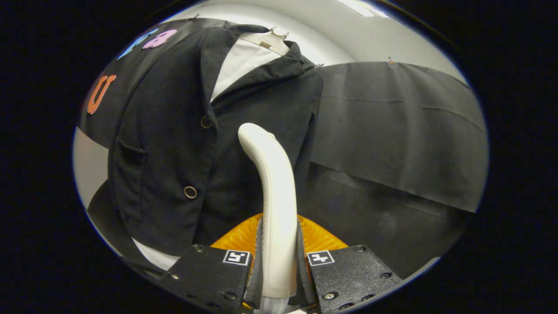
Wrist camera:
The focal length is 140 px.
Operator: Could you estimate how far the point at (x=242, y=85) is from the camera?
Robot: Somewhere near 18.6 cm.
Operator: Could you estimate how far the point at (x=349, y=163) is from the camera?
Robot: Somewhere near 48.2 cm.
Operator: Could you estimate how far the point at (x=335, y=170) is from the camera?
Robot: Somewhere near 54.0 cm.
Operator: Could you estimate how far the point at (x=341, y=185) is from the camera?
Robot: Somewhere near 50.9 cm.
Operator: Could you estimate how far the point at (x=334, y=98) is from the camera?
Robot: Somewhere near 60.1 cm.
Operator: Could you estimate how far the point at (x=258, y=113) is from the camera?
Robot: Somewhere near 22.2 cm.
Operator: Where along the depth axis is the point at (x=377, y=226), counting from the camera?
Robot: Roughly 36.4 cm from the viewpoint.
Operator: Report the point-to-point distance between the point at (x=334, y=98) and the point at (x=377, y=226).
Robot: Close to 68.0 cm.
